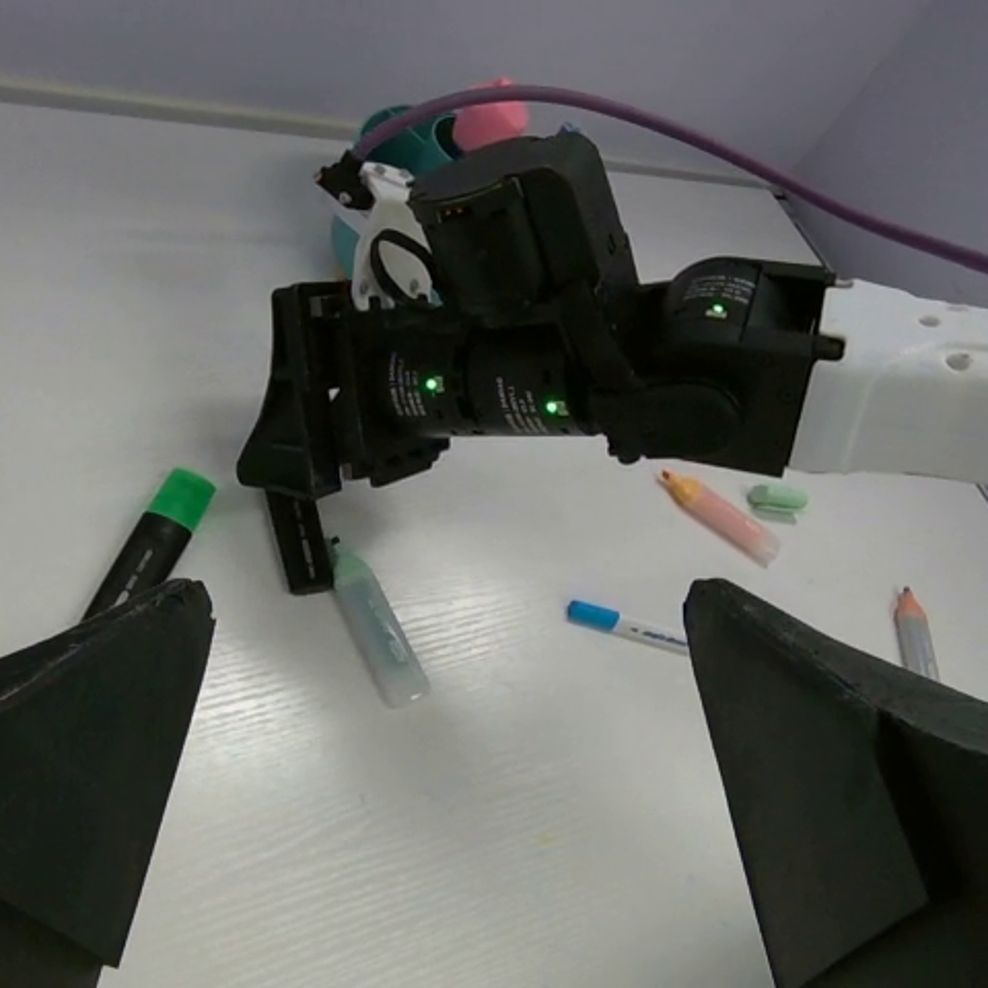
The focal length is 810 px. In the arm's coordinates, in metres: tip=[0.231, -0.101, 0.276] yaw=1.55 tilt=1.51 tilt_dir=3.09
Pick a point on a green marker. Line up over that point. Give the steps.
Green marker: pixel (163, 534)
Where the gripper would land: (238, 866)
Error right in the picture ≈ -0.064 m
Error up in the picture ≈ 0.149 m
Picture right, in the arm's axes = (cos(yaw), sin(yaw)) = (cos(1.55), sin(1.55)) = (0.021, 1.000)
Picture up, in the arm's axes = (-sin(yaw), cos(yaw)) = (-1.000, 0.021)
Move = error right × picture right + error up × picture up = -0.064 × (0.021, 1.000) + 0.149 × (-1.000, 0.021) = (-0.150, -0.061) m
Goal = tip + move = (0.231, -0.101) + (-0.150, -0.061) = (0.081, -0.162) m
Length of the move = √((-0.150)² + (-0.061)²) = 0.162 m
Lined up before moving (within 0.02 m)? 0.162 ≥ 0.02, so no
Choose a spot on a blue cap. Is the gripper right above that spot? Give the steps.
Blue cap: pixel (591, 616)
Where the gripper would land: (238, 866)
Error right in the picture ≈ 0.187 m
Error up in the picture ≈ 0.156 m
Picture right, in the arm's axes = (cos(yaw), sin(yaw)) = (cos(1.55), sin(1.55)) = (0.021, 1.000)
Picture up, in the arm's axes = (-sin(yaw), cos(yaw)) = (-1.000, 0.021)
Move = error right × picture right + error up × picture up = 0.187 × (0.021, 1.000) + 0.156 × (-1.000, 0.021) = (-0.152, 0.190) m
Goal = tip + move = (0.231, -0.101) + (-0.152, 0.190) = (0.079, 0.089) m
Length of the move = √((-0.152)² + 0.190²) = 0.243 m
Lined up (within 0.02 m)? 0.243 ≥ 0.02, so no
